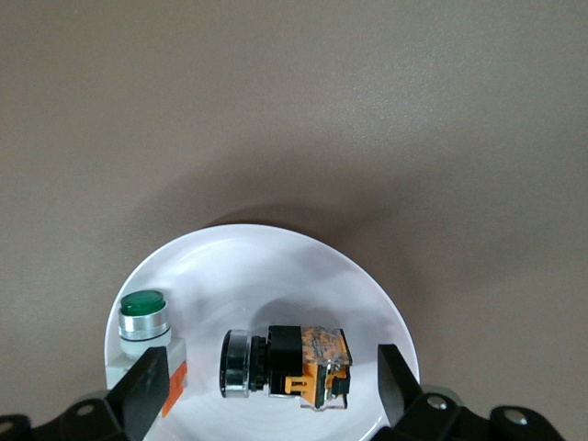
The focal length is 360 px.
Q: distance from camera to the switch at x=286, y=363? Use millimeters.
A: Depth: 180 mm.
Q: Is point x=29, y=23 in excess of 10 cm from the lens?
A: Yes.
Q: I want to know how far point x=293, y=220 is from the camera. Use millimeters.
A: 203 mm from the camera.
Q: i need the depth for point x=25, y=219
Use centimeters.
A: Estimated at 22.5 cm.
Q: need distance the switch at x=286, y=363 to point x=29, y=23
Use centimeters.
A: Estimated: 23.5 cm.
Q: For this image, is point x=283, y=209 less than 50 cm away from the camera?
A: Yes.
